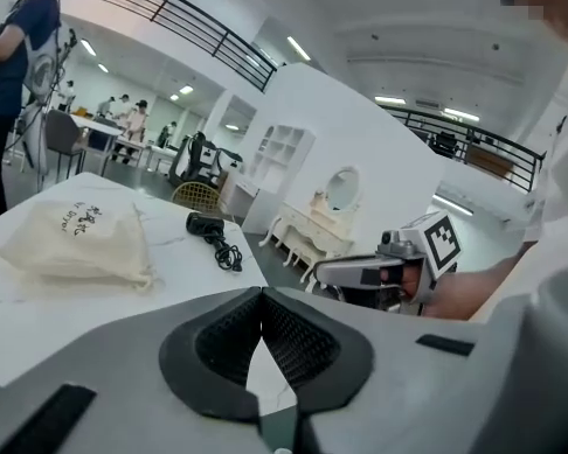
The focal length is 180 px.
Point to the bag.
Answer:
(76, 238)

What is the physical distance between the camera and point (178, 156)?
9.772 ft

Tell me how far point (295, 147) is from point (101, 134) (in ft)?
9.194

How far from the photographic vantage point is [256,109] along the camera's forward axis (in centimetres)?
394.8

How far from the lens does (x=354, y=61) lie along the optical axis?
187.12 inches

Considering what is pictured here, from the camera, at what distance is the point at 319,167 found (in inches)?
106.67

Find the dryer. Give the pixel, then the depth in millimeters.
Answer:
(206, 227), 533 millimeters

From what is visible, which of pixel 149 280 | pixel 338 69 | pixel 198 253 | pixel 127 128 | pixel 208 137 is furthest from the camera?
pixel 338 69

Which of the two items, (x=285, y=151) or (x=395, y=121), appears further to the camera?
(x=285, y=151)

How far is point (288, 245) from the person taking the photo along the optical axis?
9.299 feet

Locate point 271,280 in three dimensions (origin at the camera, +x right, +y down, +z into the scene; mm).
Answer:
(-132, 616, 2006)

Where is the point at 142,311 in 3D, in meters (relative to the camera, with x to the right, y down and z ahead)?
(-0.238, 0.157, 0.241)

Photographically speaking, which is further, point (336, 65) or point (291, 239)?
point (336, 65)

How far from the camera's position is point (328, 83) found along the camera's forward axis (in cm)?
271.2

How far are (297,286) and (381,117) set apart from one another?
2.628 meters

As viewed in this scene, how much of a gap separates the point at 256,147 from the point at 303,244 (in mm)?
2334

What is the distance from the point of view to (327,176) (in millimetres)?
2619

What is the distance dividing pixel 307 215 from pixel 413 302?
2.443 meters

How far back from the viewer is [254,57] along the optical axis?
3.331 meters
